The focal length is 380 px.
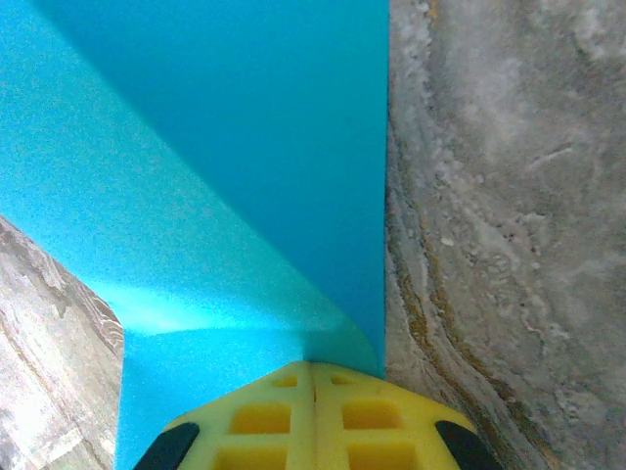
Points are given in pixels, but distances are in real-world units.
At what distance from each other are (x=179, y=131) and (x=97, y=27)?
0.092 ft

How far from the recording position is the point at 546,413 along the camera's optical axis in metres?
0.066

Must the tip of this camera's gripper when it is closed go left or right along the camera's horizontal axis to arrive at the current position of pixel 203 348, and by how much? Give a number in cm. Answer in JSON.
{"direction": "left", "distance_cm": 3.3}

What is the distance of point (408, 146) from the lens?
65 mm

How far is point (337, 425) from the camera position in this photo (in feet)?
0.206

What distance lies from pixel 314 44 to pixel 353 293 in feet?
0.153

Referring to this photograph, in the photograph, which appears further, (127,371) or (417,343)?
(127,371)

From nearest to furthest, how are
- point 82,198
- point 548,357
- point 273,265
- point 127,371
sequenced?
1. point 548,357
2. point 273,265
3. point 82,198
4. point 127,371

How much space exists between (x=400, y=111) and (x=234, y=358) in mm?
78

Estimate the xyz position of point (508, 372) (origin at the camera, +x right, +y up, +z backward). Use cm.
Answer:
(3.4, -2.4, -6.7)

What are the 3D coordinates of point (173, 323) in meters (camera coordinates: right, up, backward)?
(-0.043, -0.027, -0.116)

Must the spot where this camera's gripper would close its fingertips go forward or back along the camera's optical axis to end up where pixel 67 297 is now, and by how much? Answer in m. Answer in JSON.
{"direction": "forward", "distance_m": 0.063}

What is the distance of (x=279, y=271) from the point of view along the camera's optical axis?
0.085m

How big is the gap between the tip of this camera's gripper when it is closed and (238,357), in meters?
0.025

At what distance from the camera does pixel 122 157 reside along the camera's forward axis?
0.095 metres

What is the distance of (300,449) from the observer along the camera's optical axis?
5.6cm

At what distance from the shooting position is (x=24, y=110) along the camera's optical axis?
9.9 cm

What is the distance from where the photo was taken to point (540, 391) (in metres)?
0.065

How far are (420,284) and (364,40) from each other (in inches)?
1.71

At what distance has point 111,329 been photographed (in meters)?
0.144

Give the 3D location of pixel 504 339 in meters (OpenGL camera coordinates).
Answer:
(0.033, -0.018, -0.066)

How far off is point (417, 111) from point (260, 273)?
0.049m

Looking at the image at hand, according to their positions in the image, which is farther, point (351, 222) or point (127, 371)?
point (127, 371)

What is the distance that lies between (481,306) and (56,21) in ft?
0.355

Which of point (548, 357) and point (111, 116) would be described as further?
point (111, 116)

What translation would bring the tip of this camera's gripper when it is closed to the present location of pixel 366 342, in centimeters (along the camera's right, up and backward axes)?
(1.0, 1.3, 1.3)

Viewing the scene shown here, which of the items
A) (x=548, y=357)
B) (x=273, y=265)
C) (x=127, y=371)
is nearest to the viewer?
(x=548, y=357)
